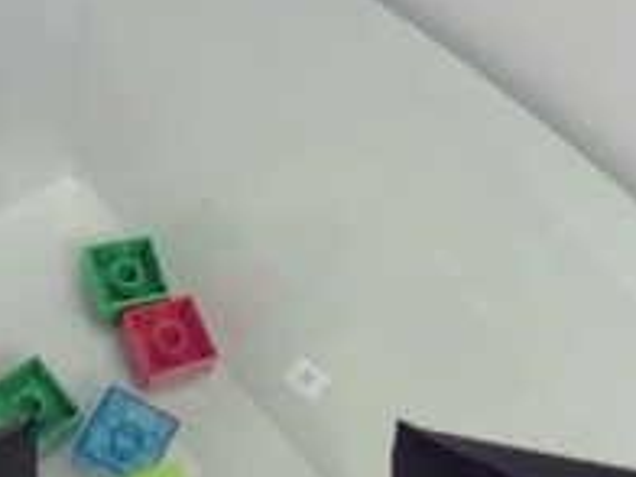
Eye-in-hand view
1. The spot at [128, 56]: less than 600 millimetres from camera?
yes
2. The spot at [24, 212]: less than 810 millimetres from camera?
yes
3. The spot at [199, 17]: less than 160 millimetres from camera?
no
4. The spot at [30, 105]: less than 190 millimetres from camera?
no
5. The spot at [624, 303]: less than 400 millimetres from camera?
yes
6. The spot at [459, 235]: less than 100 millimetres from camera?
no
